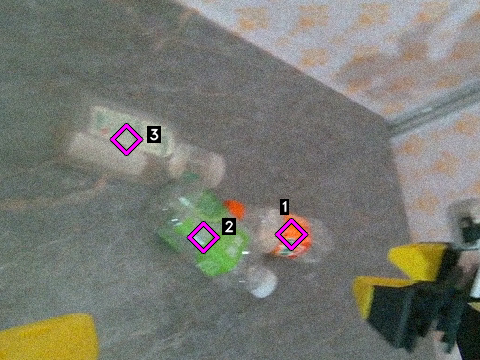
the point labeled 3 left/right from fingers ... left 13.2 cm
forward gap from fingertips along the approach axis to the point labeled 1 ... 30.6 cm
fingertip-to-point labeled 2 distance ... 27.0 cm
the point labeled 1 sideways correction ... right 1.8 cm
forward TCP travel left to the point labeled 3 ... 23.8 cm
